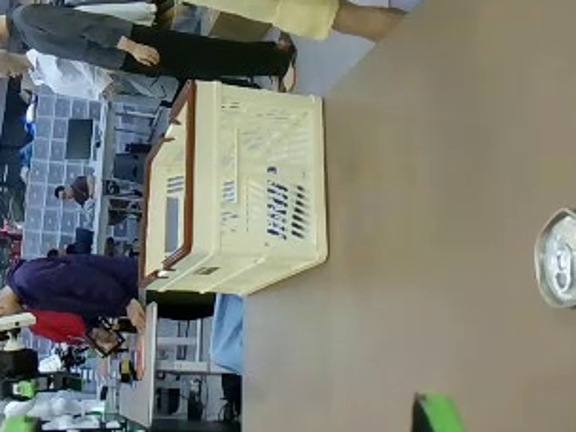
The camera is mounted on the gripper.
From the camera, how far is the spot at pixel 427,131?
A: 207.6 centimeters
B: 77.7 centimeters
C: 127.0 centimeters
B: 77.7 centimeters
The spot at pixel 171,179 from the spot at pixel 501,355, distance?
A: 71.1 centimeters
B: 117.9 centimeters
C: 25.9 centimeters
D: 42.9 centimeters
A: 71.1 centimeters
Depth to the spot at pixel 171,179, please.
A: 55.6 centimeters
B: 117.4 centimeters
B: 117.4 centimeters
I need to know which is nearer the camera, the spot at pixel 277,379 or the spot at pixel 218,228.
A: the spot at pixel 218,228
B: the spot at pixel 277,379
A: the spot at pixel 218,228
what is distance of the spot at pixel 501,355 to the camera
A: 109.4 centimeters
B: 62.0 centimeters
B: 62.0 centimeters
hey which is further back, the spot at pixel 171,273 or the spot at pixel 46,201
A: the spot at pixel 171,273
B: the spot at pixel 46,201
B: the spot at pixel 46,201
